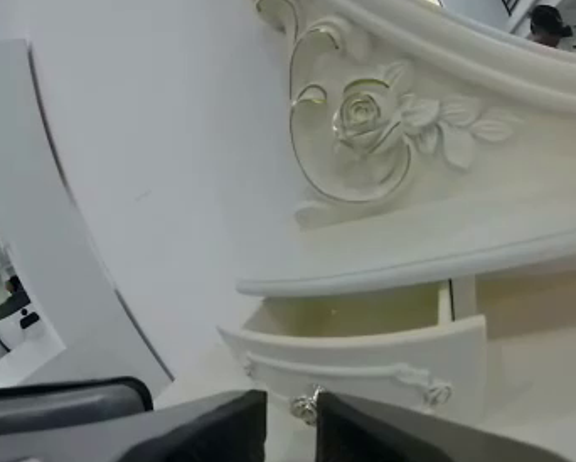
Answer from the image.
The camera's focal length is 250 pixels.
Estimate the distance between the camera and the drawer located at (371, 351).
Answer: 110 millimetres
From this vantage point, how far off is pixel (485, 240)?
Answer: 114 millimetres
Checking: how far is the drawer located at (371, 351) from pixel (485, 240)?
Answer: 84 millimetres
